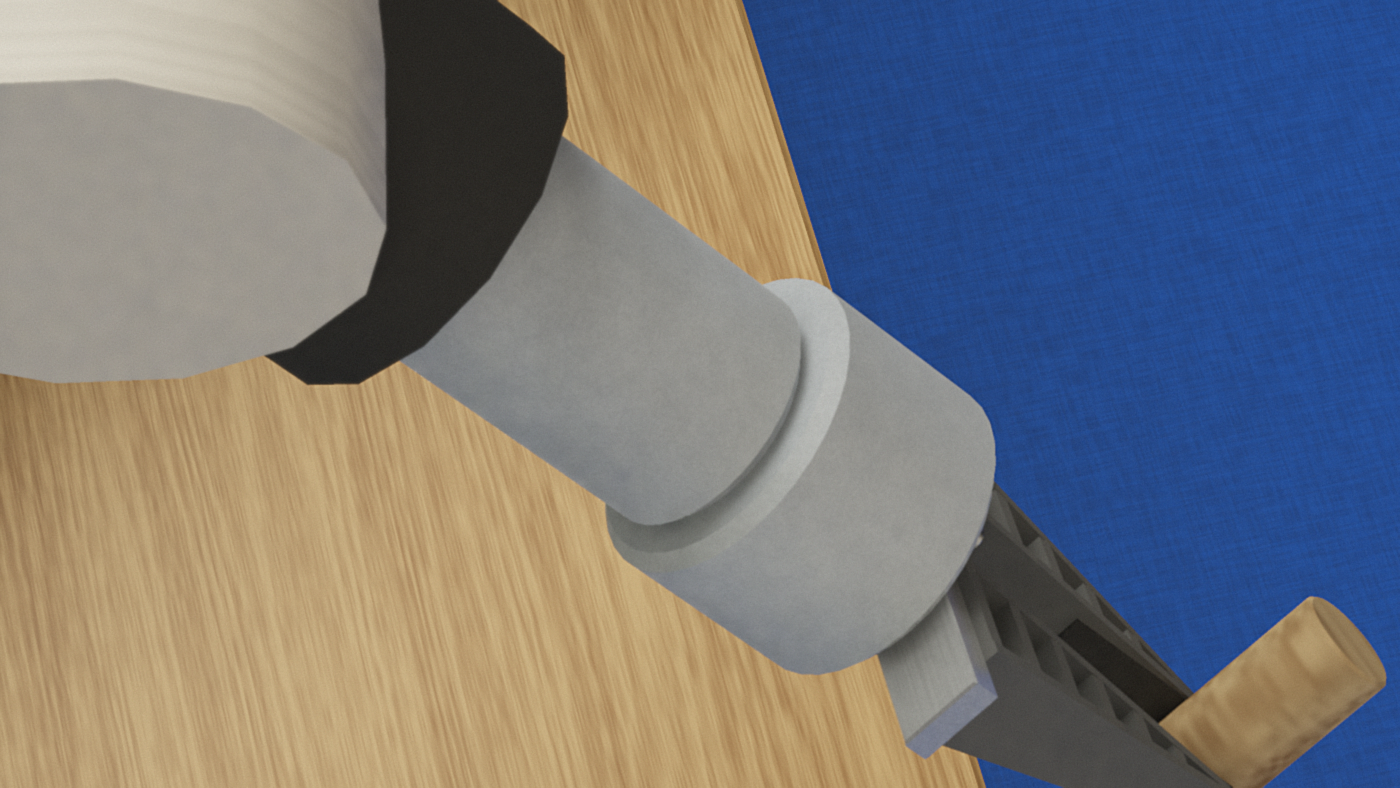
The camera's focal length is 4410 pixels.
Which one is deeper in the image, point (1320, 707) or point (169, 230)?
point (1320, 707)
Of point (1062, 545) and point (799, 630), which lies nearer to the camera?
point (799, 630)
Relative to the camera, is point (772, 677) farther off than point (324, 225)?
yes
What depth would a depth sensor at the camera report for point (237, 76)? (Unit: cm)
63.1cm
